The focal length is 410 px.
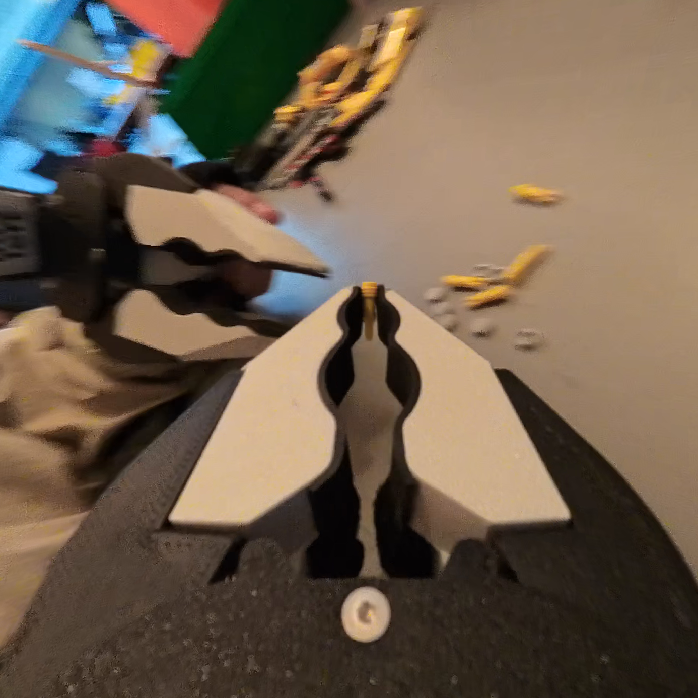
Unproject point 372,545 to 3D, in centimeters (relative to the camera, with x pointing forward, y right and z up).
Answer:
(17.6, 1.1, -8.3)

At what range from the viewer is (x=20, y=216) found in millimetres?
204

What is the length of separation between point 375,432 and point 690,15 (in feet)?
0.779

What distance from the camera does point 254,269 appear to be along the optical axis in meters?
0.243

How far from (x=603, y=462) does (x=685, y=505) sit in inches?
2.65

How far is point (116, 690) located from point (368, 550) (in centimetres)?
14.3

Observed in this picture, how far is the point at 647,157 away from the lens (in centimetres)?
15.6

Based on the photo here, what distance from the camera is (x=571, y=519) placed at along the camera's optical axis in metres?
0.063

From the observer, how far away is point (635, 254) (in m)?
0.145

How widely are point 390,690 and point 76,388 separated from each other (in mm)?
393

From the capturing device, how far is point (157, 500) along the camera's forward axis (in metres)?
0.070

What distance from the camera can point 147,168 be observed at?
0.585 ft

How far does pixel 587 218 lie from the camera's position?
164 mm

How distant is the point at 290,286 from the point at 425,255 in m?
0.129

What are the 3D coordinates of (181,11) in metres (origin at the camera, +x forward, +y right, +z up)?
(0.699, -0.285, 0.584)

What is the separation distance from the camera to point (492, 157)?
0.220 meters

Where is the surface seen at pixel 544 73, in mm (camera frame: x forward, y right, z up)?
(217, 112, 157)
